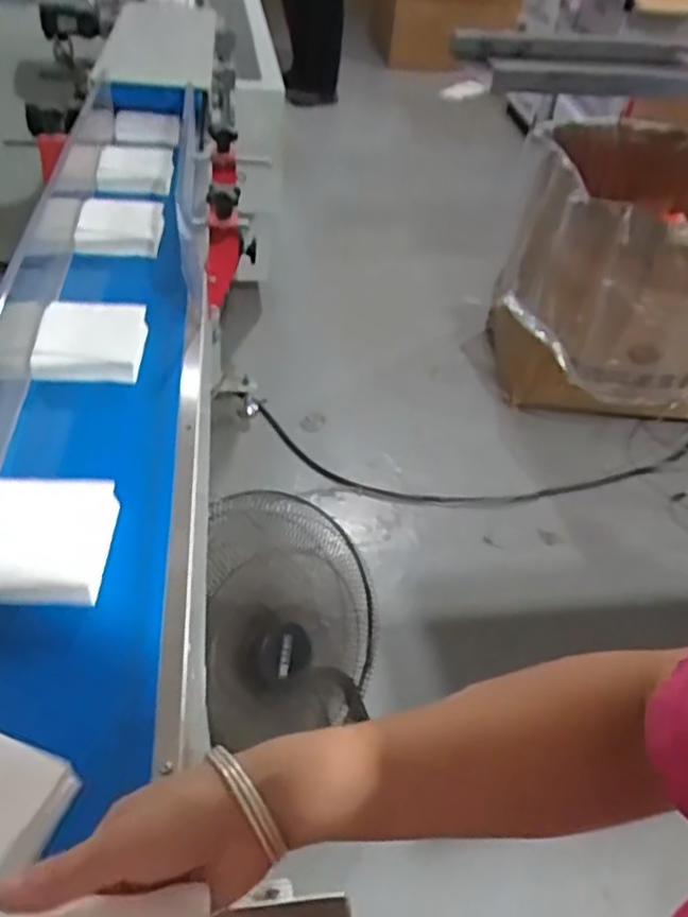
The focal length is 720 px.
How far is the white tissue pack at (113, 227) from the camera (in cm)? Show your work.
Opposite edges: (76, 226), (163, 230)
Real size ≈ 11.6 cm
Size in pixels = √((163 - 76)² + (230 - 226)²) = 87 px
Depth = focal length × real size / size in pixels = 720 × 11.6 / 87 = 96.0 cm
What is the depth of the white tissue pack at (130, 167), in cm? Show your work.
Opposite edges: (96, 169), (173, 173)
Real size ≈ 11.6 cm
Size in pixels = √((173 - 96)² + (173 - 169)²) = 77 px
Depth = focal length × real size / size in pixels = 720 × 11.6 / 77 = 108.5 cm
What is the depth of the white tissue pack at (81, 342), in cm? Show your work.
Opposite edges: (34, 342), (146, 342)
Real size ≈ 11.9 cm
Size in pixels = 146 - 34 = 112 px
Depth = focal length × real size / size in pixels = 720 × 11.9 / 112 = 76.5 cm
